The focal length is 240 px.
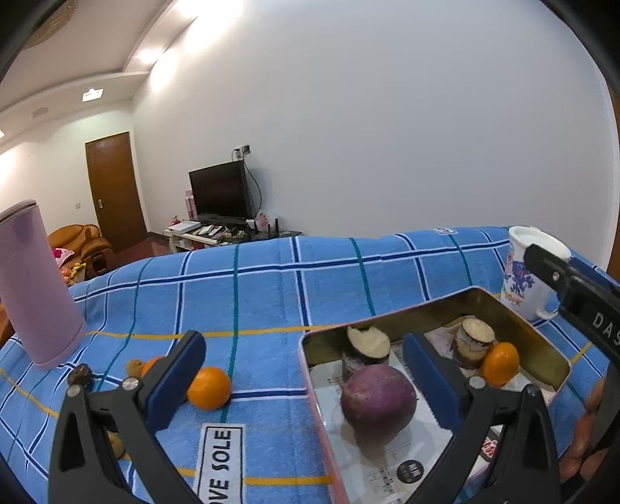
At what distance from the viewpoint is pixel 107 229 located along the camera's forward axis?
9.947 feet

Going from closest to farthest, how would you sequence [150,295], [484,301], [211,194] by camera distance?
[484,301] < [150,295] < [211,194]

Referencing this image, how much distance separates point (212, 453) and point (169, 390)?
0.11 metres

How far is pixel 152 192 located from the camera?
3.06 m

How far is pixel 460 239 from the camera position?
29.7cm

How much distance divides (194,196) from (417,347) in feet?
7.50

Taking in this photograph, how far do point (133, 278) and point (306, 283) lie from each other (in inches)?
10.21

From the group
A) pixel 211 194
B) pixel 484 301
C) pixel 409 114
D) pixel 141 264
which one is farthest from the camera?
pixel 211 194

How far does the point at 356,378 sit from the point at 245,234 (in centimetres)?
150.3

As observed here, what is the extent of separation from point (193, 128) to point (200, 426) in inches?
99.63

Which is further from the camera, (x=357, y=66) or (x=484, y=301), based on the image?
(x=357, y=66)

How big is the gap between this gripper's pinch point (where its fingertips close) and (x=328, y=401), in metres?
0.08

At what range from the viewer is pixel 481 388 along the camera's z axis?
2.24 inches

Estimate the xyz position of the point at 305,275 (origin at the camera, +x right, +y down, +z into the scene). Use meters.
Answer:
(0.003, 0.012, 0.285)

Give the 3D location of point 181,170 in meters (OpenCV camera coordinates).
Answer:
(-1.395, -1.084, 2.298)

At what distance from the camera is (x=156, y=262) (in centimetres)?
31.1

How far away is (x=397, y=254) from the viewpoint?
287 mm

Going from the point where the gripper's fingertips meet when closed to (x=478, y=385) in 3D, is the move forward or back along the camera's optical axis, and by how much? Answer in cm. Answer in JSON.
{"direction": "back", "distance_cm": 7.1}

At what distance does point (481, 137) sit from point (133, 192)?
4710mm

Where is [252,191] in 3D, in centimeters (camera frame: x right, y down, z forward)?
(-38.8, -56.6, 173.9)

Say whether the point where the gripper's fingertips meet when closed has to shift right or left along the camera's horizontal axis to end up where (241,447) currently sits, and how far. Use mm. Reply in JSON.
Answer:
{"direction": "left", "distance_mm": 44}

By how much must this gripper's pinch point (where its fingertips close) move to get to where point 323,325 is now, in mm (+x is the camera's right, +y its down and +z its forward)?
(22, 30, 118)

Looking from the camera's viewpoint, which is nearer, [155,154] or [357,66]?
[357,66]

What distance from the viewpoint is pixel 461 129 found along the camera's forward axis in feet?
2.58

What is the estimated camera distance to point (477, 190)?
86.1cm

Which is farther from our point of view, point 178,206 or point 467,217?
point 178,206

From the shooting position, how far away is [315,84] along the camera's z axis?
3.635 ft
